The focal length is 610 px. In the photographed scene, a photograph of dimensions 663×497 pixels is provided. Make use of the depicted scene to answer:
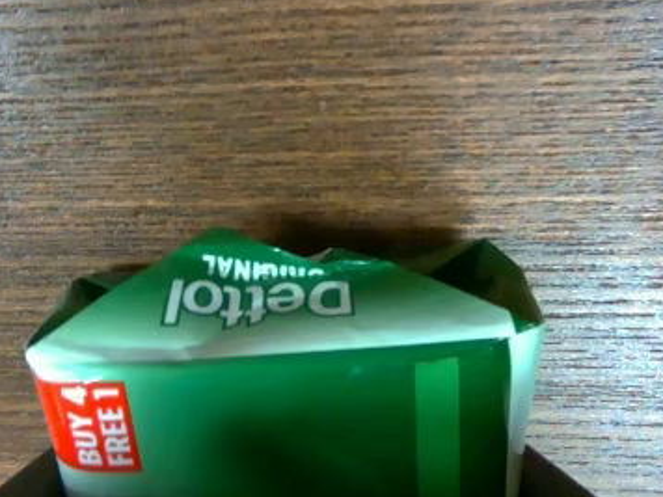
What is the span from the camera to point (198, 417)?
0.207 feet

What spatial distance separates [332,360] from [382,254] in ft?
0.086

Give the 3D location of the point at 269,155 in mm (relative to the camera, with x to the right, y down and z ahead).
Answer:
(-8, -12, 79)

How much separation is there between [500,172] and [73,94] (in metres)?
0.056

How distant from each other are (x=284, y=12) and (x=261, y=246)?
0.093 feet

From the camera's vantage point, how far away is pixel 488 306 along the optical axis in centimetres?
6.5

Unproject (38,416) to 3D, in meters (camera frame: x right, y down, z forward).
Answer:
(-0.047, 0.027, 0.095)

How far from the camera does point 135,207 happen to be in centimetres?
8.1

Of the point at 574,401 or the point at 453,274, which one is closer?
the point at 453,274

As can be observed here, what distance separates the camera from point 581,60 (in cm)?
7.5

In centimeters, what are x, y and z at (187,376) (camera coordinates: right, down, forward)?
(-1.5, 1.3, 6.1)

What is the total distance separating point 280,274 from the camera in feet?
0.228

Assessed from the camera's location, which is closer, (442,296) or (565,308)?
(442,296)

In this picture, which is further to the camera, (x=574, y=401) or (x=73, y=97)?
(x=574, y=401)

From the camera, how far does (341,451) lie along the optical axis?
0.065 meters

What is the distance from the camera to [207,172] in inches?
3.13

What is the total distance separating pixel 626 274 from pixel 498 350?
3.5 centimetres

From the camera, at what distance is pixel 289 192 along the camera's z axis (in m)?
0.081

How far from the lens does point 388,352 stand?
0.062 m

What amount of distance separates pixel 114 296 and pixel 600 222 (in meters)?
0.064

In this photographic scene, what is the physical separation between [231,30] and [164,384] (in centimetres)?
4.2
